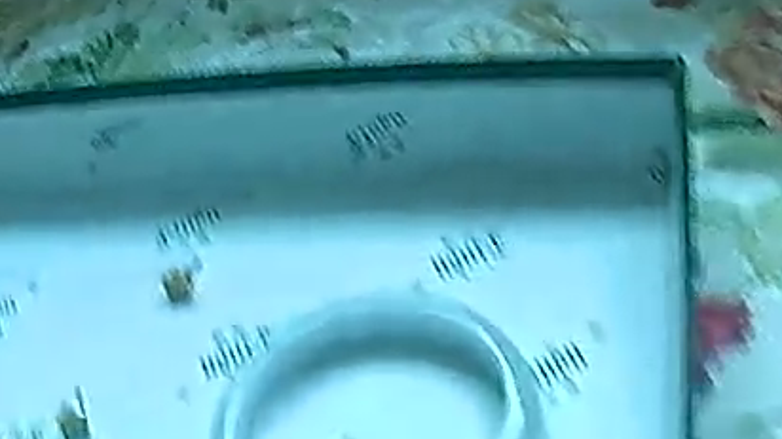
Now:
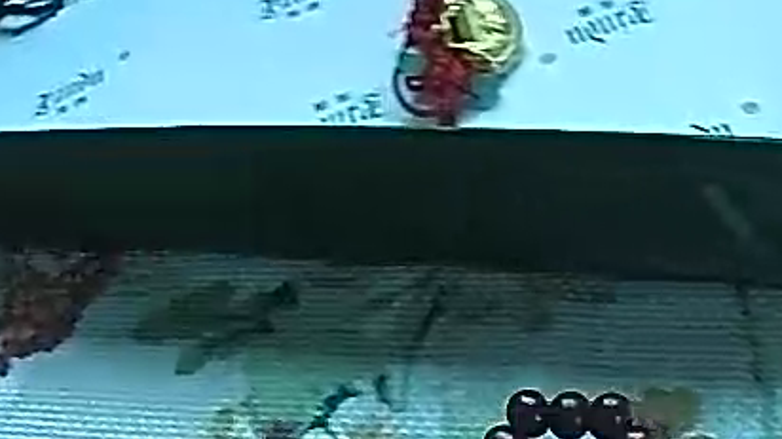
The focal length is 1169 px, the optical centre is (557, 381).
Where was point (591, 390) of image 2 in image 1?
out of view
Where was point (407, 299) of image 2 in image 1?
out of view
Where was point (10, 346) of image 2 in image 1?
out of view
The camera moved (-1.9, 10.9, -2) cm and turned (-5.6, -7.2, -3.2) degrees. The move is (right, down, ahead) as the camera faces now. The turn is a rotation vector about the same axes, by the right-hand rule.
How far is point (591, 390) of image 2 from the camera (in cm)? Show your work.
In image 1: out of view, so can't triangulate
Depth ≈ 19.0 cm
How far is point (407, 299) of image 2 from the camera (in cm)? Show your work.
In image 1: out of view, so can't triangulate
Depth ≈ 20.7 cm
